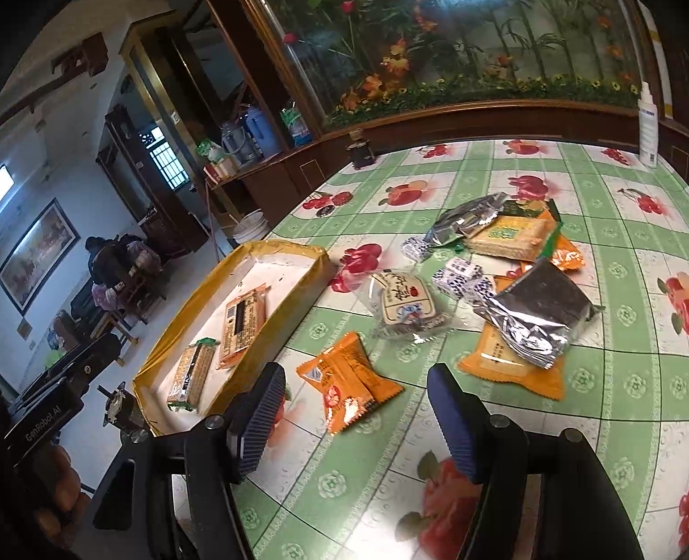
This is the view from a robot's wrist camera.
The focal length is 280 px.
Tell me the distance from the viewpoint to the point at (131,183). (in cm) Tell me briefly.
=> About 341.6 cm from the camera.
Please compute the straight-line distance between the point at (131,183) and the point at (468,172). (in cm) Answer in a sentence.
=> That's roughly 508.3 cm.
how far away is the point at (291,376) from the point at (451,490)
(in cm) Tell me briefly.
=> approx 17.9 cm
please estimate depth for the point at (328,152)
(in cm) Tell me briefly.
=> 142.6 cm from the camera.
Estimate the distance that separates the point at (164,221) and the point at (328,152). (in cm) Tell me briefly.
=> Roughly 304.3 cm in a straight line.
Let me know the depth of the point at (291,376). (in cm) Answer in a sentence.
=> The point at (291,376) sits about 25.3 cm away.
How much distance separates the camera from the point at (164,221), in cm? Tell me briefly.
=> 323.2 cm or so.
